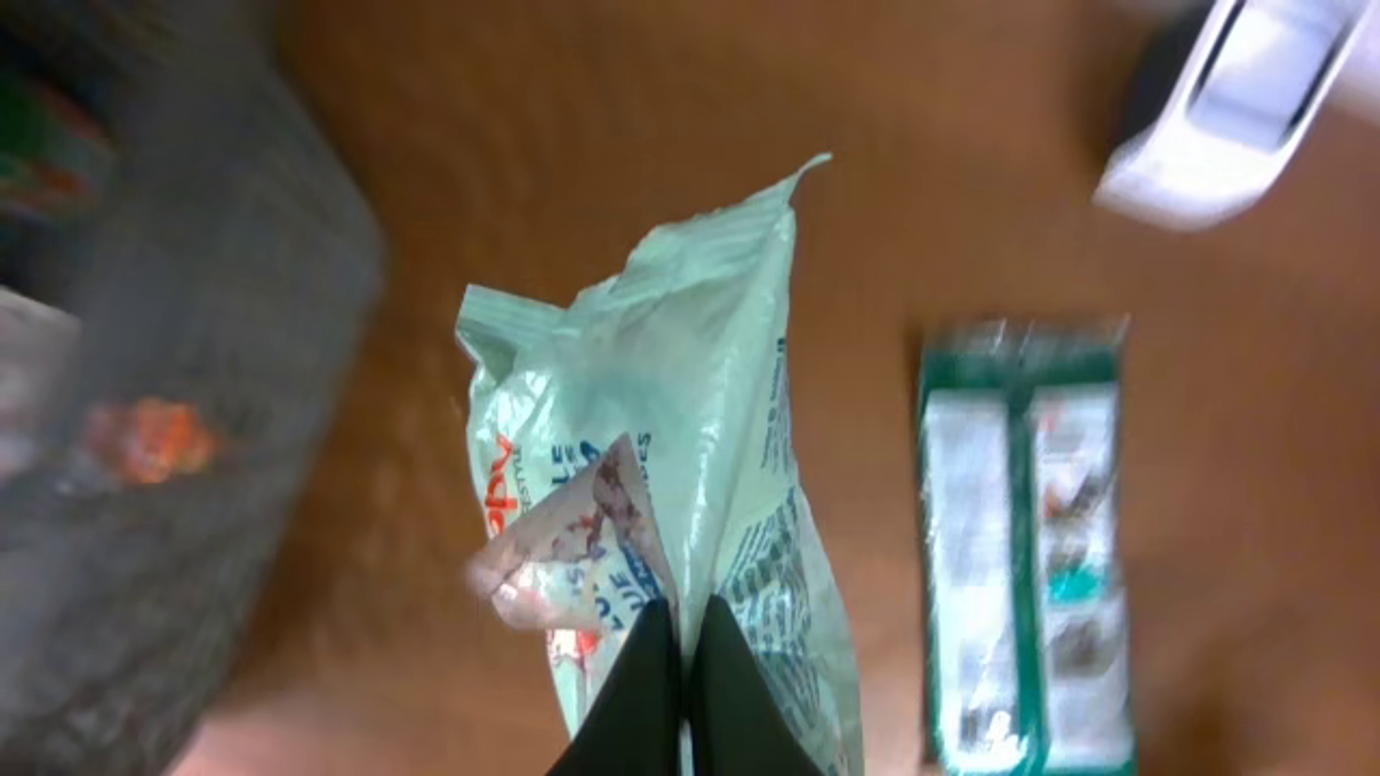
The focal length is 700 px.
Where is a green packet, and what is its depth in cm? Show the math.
Position in the image: (1027, 671)
Edges: (926, 551), (1114, 547)
Apparent size = sqrt((1114 - 926)^2 + (551 - 547)^2) = 188 px
True size ≈ 12.5 cm
Depth = focal length * true size / apparent size = 700 * 12.5 / 188 = 46.5 cm
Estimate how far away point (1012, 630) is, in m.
0.454
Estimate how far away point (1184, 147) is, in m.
0.425
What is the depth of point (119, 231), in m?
0.371
